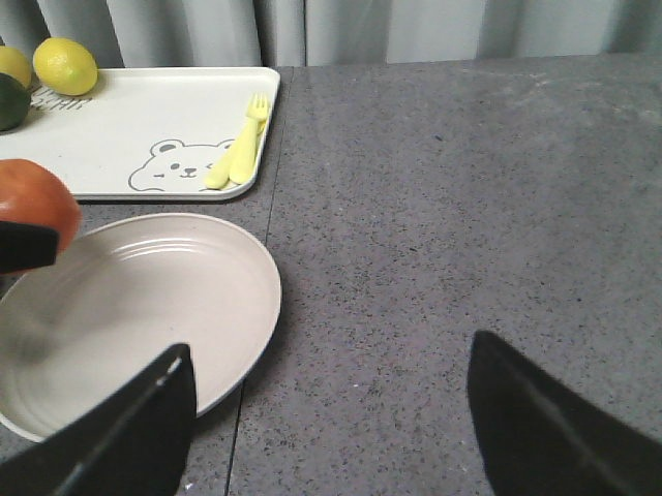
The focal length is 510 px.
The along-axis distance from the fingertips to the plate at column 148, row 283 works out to 0.26 metres.
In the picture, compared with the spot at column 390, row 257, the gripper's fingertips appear lower.
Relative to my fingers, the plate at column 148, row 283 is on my left.
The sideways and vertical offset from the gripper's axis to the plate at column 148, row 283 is 0.14 metres left and 0.10 metres down.
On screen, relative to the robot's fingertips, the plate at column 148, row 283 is higher.
